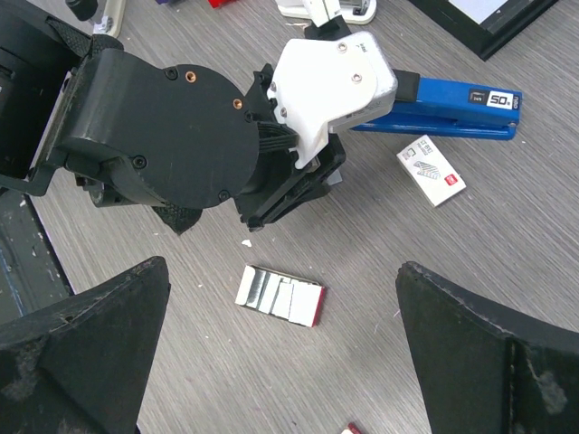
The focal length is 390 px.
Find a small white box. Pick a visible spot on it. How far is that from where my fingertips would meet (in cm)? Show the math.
Where the fingertips would meet: at (281, 269), depth ≈ 14.9 cm
Small white box: at (425, 163), depth ≈ 32.9 cm
Forward = object depth - fingertip depth = 32.9 - 14.9 = 18.0 cm
Right of the fingertips ≈ 11.8 cm
Down from the fingertips ≈ -6.7 cm
Total distance = √(forward² + right² + down²) = √(18.0² + 11.8² + (-6.7)²) = 22.5 cm
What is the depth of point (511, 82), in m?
0.339
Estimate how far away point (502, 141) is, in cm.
33.1
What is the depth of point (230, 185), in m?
0.160
